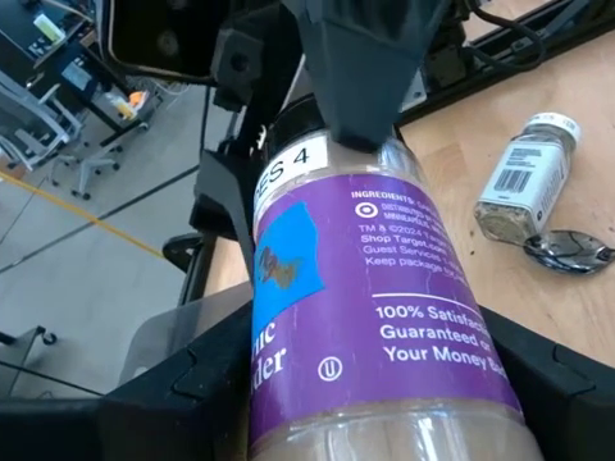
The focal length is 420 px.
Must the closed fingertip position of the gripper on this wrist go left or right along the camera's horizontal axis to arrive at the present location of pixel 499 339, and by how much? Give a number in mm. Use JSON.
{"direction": "right", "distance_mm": 24}

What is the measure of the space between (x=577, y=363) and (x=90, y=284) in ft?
10.047

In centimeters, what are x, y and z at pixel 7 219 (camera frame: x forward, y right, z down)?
(484.1, -350.2, -12.7)

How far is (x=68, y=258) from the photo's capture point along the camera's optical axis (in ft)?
10.603

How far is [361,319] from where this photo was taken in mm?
64

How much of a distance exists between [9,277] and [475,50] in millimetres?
4402

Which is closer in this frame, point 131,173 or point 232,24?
point 232,24

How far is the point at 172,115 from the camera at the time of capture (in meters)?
3.773

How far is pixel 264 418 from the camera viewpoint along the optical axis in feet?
0.204

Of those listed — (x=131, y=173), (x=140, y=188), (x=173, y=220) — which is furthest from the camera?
(x=131, y=173)

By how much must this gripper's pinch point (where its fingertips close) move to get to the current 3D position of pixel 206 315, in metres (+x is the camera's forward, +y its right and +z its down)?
(0.286, -0.107, 0.061)

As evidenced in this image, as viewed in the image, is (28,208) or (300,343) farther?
(28,208)

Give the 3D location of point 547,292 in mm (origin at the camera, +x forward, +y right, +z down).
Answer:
(297, 175, 45)

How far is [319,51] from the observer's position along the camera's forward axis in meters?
0.097

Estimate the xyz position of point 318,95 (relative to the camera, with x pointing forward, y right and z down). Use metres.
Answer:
(0.096, 0.003, -0.031)

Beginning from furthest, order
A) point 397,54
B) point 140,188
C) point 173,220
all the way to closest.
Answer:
point 140,188 → point 173,220 → point 397,54

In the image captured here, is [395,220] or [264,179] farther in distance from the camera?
[264,179]

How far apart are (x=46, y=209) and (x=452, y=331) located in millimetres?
5023

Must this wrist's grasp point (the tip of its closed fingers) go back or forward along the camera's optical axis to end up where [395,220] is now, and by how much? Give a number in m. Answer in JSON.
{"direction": "back", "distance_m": 0.031}

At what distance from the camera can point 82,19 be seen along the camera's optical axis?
3675 mm

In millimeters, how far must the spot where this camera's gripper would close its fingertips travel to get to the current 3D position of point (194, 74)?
122

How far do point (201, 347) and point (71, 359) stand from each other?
2.686 m

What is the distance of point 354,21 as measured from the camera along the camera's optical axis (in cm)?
9.9

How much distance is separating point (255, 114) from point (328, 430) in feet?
0.466

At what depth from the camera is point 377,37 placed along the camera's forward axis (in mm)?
101

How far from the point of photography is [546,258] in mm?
293

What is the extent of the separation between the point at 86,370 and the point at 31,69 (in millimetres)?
2808
